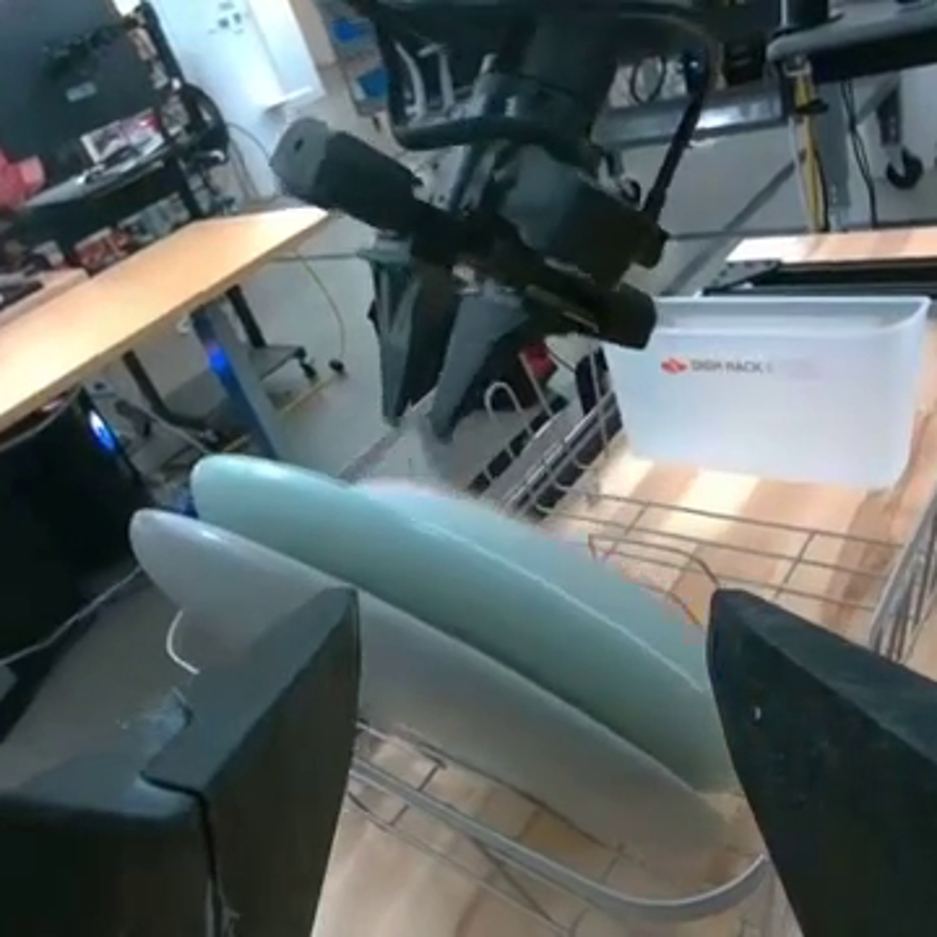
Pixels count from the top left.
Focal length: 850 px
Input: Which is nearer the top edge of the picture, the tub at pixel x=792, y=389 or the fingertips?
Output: The tub at pixel x=792, y=389 is closer to the top edge than the fingertips.
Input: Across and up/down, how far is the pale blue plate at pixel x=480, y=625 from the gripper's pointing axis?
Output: You'd move 0.5 cm left and 7.2 cm down.
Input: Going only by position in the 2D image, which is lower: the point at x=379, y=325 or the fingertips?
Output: In the 2D image, the fingertips appear lower than the point at x=379, y=325.
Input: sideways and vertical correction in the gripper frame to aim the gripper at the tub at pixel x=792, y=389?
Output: It's 17.7 cm right and 6.0 cm down in the gripper's frame.
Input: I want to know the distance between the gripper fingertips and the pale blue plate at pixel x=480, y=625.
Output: It's 14.4 cm.
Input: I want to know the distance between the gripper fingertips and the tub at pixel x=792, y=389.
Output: It's 41.4 cm.
